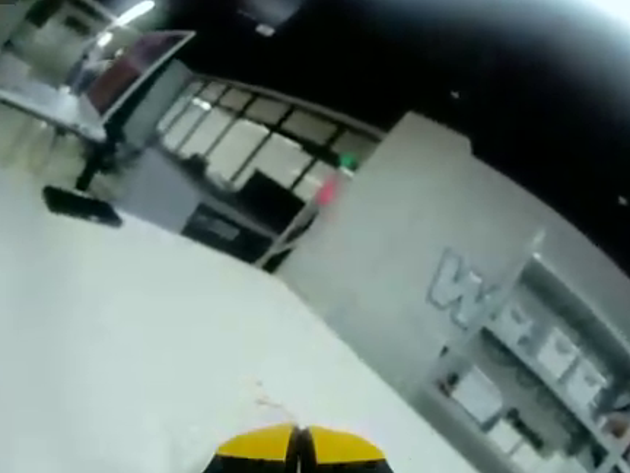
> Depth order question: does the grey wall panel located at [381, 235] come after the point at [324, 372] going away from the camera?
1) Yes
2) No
1
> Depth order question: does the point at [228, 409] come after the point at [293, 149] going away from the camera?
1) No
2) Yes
1
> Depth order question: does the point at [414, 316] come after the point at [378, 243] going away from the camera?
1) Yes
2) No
2
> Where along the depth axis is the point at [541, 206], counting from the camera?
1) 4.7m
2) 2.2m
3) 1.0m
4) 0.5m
2
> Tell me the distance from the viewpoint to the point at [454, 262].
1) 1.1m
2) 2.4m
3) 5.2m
2
